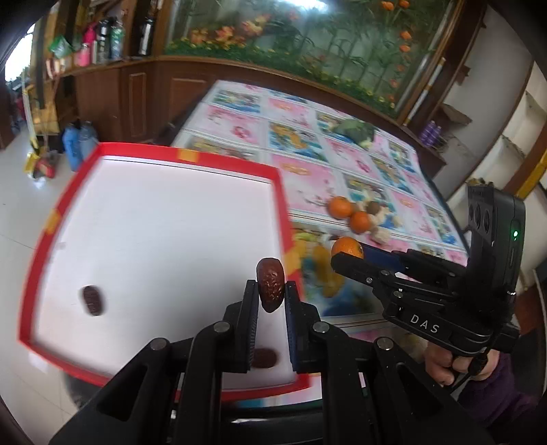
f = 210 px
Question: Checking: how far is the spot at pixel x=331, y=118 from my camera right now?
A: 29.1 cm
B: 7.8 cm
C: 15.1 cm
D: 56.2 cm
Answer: D

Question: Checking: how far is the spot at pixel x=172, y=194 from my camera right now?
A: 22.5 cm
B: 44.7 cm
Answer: A

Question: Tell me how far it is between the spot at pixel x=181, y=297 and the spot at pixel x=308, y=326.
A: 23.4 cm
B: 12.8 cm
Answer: B

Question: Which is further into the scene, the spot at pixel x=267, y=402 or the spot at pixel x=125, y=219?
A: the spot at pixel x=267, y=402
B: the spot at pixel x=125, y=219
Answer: B

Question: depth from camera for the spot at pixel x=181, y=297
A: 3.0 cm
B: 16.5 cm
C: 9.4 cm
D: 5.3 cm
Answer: B

